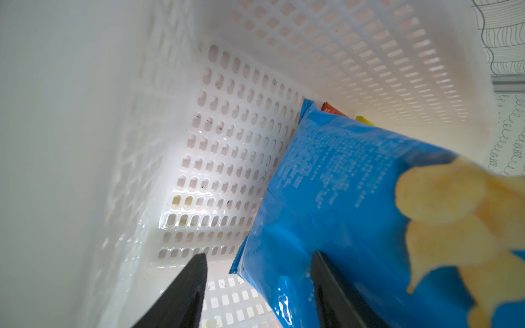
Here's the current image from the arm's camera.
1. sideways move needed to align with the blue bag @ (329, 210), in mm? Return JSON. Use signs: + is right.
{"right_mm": 37}
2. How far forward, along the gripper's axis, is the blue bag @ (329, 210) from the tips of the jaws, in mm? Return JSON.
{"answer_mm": 16}
